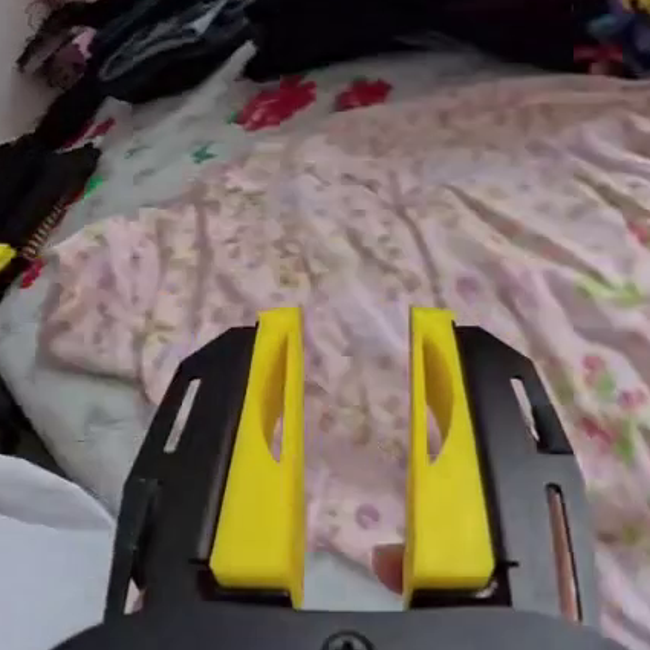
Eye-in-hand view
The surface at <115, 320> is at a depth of 54.1 cm.
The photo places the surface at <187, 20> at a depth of 78.0 cm.
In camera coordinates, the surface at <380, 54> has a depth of 68.0 cm.
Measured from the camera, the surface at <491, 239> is 37.4 cm away.
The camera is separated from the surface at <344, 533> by 30.1 cm.
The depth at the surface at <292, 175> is 54.9 cm.
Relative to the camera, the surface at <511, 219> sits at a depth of 36.7 cm.
